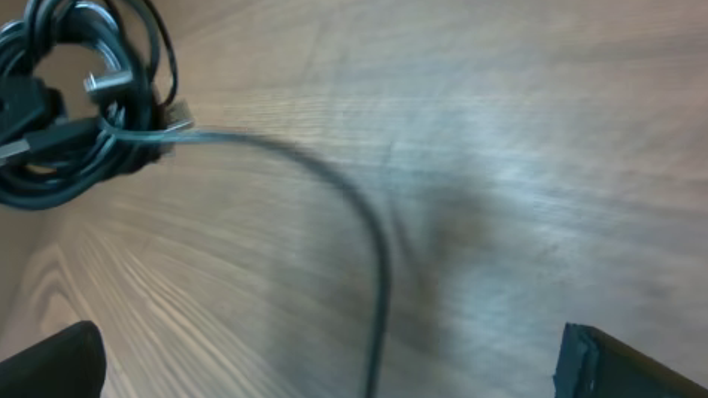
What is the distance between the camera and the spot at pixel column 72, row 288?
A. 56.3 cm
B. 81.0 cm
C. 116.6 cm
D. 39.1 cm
A
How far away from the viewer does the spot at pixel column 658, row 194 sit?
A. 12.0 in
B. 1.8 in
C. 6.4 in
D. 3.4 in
C
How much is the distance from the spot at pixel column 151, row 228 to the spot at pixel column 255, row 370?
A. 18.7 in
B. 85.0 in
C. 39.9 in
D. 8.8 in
D
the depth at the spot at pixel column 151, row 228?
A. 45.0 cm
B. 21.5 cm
A
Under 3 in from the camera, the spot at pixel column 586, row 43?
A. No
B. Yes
A
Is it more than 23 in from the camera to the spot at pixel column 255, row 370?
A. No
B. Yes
A
